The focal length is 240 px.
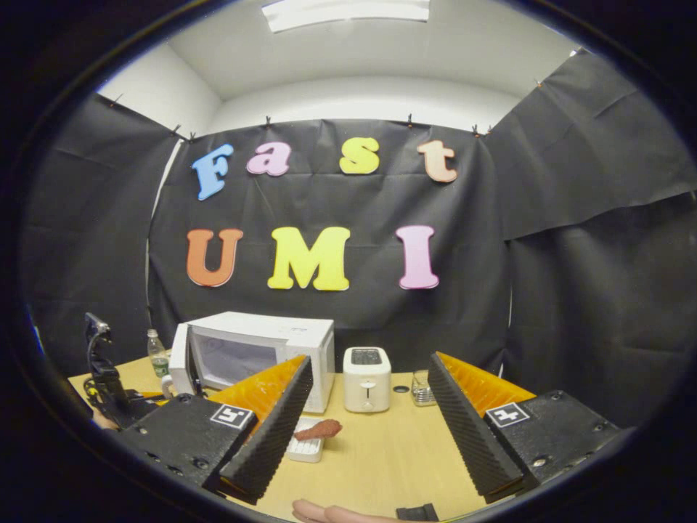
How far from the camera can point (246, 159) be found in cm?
104.0

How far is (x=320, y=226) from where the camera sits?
40.13 inches

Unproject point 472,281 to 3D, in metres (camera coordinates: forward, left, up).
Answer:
(0.917, -0.541, -0.098)

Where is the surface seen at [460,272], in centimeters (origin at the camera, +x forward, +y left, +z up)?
(93.6, -49.0, -5.4)

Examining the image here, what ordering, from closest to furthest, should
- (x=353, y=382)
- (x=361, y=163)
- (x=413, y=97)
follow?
(x=353, y=382), (x=361, y=163), (x=413, y=97)

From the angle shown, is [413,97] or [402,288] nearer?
[402,288]

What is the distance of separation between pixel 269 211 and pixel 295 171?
0.259 metres

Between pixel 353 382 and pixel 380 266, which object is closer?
pixel 353 382

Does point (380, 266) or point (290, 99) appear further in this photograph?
point (290, 99)

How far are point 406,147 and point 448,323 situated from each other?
0.998 metres

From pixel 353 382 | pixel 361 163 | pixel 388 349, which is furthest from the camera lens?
pixel 361 163

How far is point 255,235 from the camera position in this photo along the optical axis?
1.016 m

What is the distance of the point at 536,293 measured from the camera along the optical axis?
691 mm

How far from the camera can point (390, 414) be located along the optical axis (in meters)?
0.499

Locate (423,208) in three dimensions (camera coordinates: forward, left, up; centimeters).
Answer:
(99.1, -33.7, 27.6)

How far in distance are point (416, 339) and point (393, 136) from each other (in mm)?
1150

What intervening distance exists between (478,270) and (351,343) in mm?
661

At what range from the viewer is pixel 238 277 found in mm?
987

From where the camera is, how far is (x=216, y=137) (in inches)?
40.45

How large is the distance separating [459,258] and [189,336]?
107.7 cm

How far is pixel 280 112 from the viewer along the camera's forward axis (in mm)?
1131

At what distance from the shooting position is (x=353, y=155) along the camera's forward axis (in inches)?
41.50

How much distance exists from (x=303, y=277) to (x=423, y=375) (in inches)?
25.58
